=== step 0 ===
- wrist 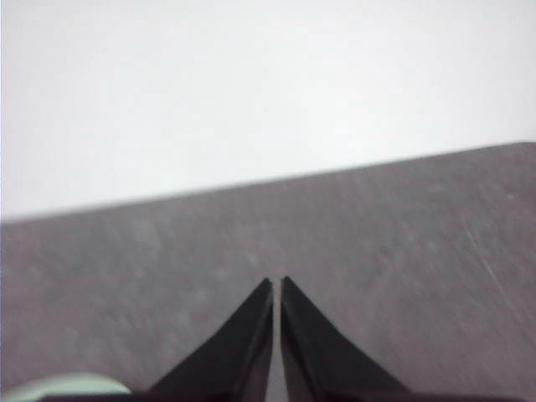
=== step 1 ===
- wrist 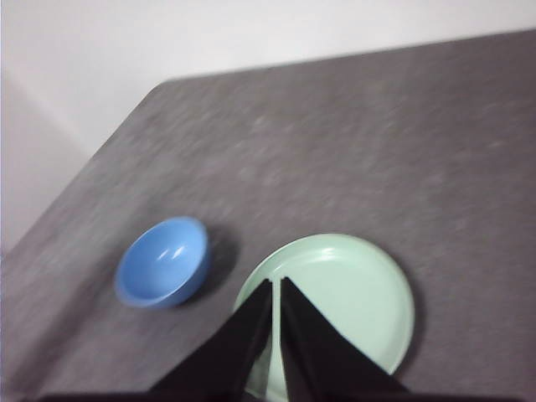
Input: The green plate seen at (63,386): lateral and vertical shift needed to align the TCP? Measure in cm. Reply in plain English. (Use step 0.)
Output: Adjust 18 cm to the left and 20 cm down.
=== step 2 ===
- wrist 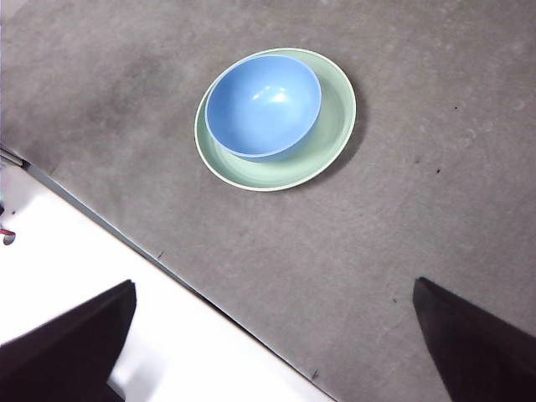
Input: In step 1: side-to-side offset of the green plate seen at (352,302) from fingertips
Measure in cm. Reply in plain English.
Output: For the green plate seen at (352,302): 9 cm to the right.
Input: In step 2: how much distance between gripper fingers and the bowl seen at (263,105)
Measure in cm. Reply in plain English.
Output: Around 38 cm to the bowl seen at (263,105).
